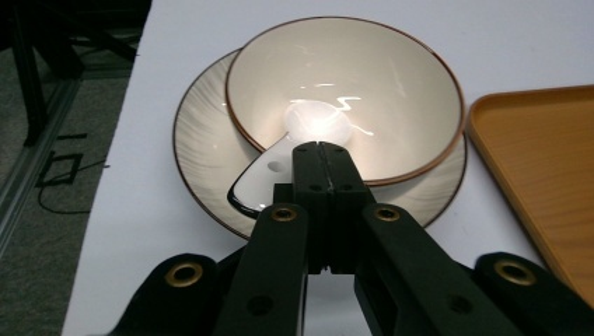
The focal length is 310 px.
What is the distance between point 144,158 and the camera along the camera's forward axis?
209mm

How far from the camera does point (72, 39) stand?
4.394ft

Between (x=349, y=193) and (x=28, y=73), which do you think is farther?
(x=28, y=73)

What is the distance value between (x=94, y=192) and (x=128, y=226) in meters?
0.939

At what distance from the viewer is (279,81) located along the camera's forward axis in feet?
0.595

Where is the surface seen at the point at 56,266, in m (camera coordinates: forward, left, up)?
(0.810, 0.646, -0.265)

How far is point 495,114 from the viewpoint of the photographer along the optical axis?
0.765 feet

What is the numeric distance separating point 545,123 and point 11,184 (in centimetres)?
131.0

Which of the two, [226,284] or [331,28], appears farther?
[331,28]

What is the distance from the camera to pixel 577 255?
0.169m

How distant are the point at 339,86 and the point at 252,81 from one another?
0.192 ft

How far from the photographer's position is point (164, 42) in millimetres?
288

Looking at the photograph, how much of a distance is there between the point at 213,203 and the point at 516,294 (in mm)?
134

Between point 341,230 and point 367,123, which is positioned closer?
point 341,230

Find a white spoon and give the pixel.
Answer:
[271,174]

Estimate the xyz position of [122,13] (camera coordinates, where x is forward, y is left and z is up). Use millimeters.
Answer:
(1405, 814, 723)

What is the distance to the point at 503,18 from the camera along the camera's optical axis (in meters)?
0.313

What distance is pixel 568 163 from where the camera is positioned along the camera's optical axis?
0.206 metres
